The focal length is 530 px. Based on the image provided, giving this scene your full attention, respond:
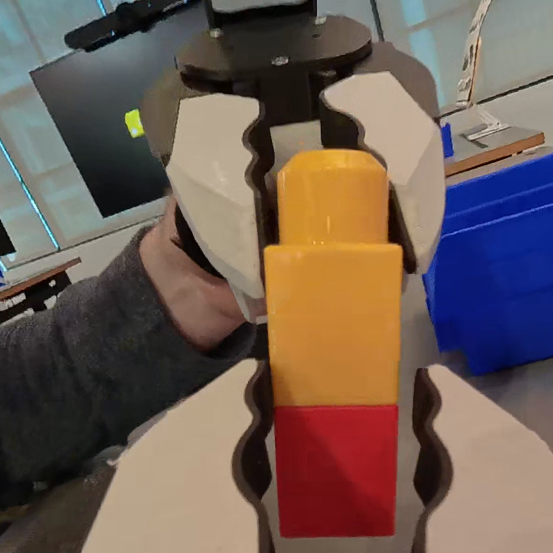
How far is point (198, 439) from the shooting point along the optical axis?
0.096 m

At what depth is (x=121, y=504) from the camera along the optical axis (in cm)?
8.1

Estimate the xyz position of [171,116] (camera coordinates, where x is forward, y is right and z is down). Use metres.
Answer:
(0.193, -0.031, -0.047)

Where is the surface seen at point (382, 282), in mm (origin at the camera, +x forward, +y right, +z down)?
(120, 25, 2)

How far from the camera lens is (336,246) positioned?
12.1cm

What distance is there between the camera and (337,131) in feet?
0.607

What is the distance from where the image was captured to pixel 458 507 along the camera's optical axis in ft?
0.245

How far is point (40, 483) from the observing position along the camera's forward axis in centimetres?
41.8

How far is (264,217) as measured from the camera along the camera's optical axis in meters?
0.142

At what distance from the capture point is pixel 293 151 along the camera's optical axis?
214 mm

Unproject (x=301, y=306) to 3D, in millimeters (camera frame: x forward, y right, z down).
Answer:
(122, 7, 8)

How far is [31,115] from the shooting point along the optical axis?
573.9 centimetres
